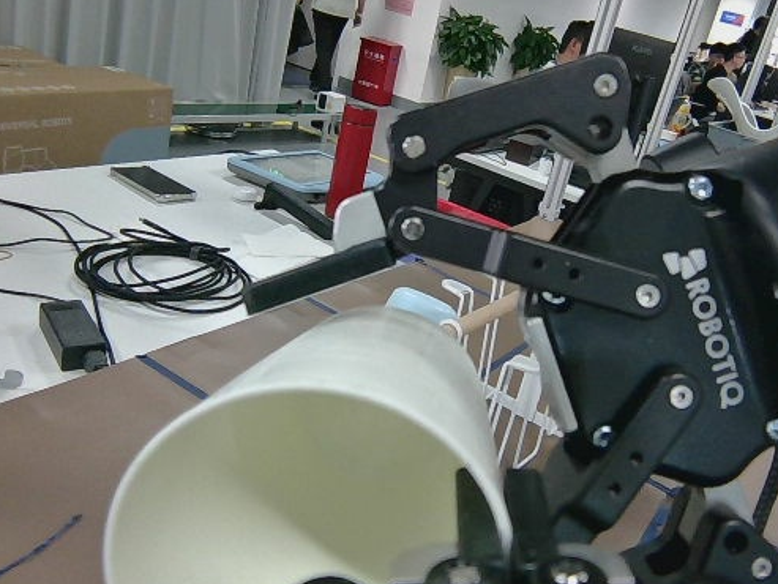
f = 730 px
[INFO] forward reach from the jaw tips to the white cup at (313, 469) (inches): 1.5
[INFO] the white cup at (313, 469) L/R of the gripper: left
